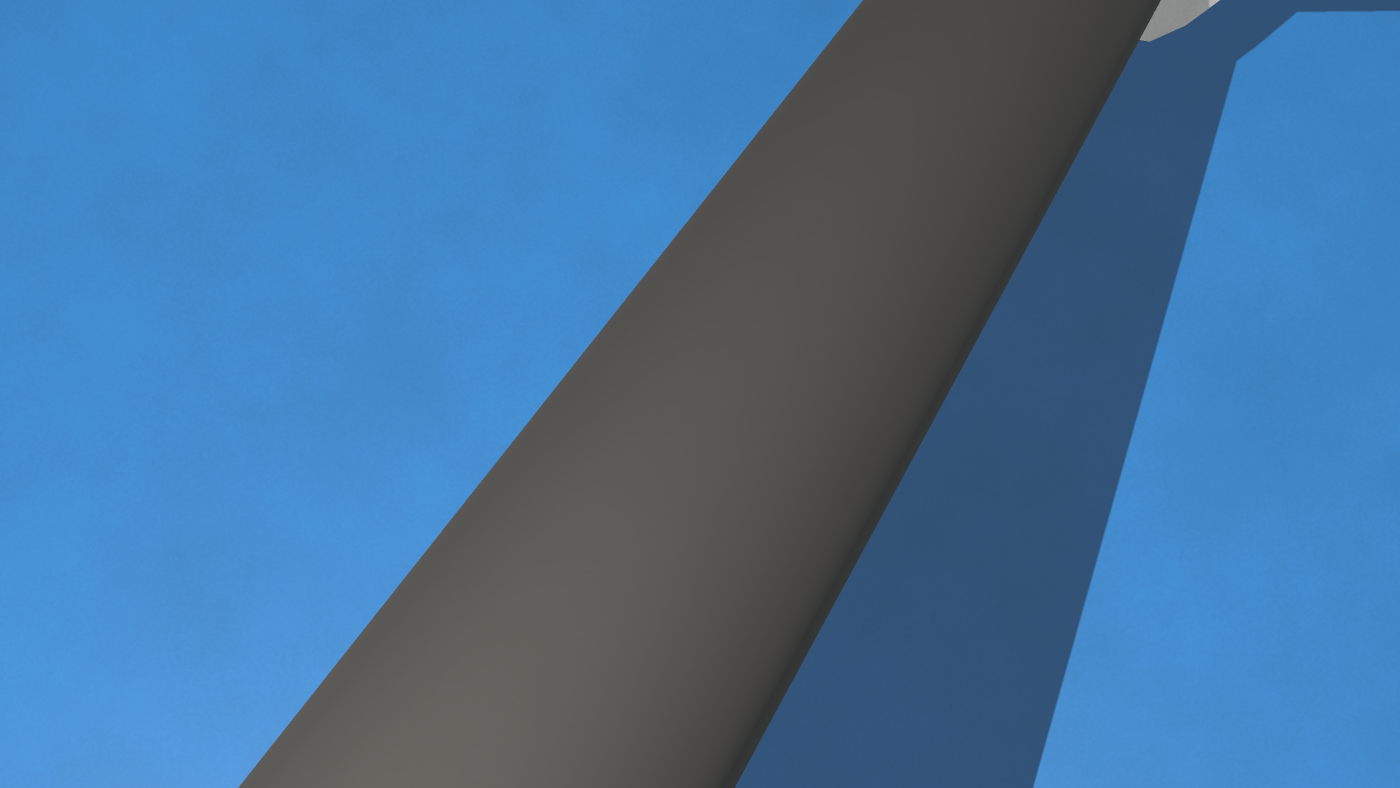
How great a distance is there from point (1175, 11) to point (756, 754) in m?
0.176

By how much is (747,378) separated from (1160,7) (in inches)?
10.06

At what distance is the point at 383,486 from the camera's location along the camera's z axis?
614mm

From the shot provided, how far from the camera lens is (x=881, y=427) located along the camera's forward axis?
1.121 ft

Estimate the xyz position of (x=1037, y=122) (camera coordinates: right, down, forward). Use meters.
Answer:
(0.050, -0.040, 0.414)

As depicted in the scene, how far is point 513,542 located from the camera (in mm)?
293

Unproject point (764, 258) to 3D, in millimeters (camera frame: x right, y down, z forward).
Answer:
(8, -17, 349)

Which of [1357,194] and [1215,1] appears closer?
[1215,1]

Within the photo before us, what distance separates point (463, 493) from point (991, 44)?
231mm

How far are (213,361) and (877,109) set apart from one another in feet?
0.895

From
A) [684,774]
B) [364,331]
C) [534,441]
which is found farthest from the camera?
[364,331]

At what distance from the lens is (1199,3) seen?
1.868 feet

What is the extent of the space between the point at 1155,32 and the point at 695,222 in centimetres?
22.0

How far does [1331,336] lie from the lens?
2.073ft

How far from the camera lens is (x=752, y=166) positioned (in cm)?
38.0

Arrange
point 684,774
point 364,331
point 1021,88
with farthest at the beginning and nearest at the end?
point 364,331 → point 1021,88 → point 684,774

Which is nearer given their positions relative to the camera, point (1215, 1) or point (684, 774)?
point (684, 774)

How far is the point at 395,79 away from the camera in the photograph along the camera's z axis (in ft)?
2.150

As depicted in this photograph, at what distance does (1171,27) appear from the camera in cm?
56.9

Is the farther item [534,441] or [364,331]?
[364,331]

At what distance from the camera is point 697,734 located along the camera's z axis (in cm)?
28.5

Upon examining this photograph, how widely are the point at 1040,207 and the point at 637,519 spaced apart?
0.137m

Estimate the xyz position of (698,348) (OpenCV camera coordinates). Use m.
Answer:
(0.000, -0.005, 0.329)
